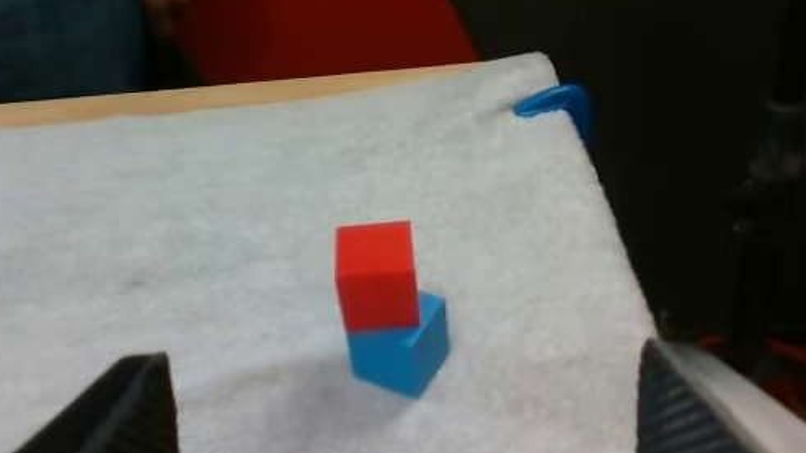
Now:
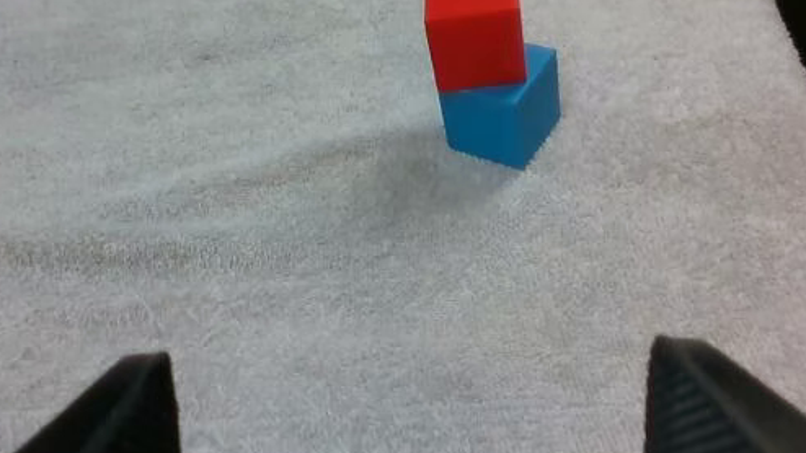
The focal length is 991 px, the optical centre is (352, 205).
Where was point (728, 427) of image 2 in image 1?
on the gripper
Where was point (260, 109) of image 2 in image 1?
[185, 336]
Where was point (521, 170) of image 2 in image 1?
[416, 400]
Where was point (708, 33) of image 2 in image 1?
[572, 280]
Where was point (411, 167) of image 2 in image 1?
[321, 395]
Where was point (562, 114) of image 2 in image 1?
[450, 350]
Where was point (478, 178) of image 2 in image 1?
[379, 406]
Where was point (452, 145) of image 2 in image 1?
[357, 375]
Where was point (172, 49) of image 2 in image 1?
[105, 275]
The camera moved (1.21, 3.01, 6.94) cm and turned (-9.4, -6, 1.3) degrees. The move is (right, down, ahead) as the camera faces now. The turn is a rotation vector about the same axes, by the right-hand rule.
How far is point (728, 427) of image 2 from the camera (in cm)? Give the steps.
Match in image 1: it moves with the camera, so can't triangulate
Depth ≈ 9.7 cm
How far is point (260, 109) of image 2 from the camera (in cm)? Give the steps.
Match in image 1: (185, 336)
Lens distortion: small
With the camera's turn undone = (185, 336) rotated by (9.4, 6, -1.3) degrees = (293, 174)
Shift in y = 174 − 109 = 65 px
Pixels from centre = 174 − 205 = -31 px
Depth = (focal length × move down − pixels from centre × move ahead) / shift = (991 × 3.01 − (-31) × 6.94) / 65 = (2982.91 − (-215.14)) / 65 = 3198.05 / 65 = 49.2 cm
